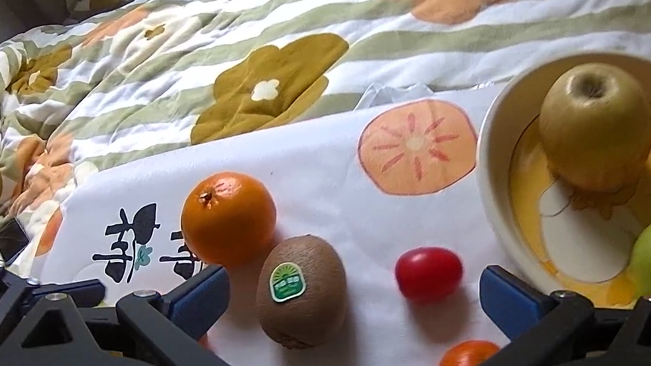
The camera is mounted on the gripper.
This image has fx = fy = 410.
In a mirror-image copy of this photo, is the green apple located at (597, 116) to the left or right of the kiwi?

left

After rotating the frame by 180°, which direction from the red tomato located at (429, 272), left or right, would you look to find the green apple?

left

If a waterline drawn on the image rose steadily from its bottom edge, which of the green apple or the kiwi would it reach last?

the green apple

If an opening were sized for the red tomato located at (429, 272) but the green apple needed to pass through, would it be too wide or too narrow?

too narrow

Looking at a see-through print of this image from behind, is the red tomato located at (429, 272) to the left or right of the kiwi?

left

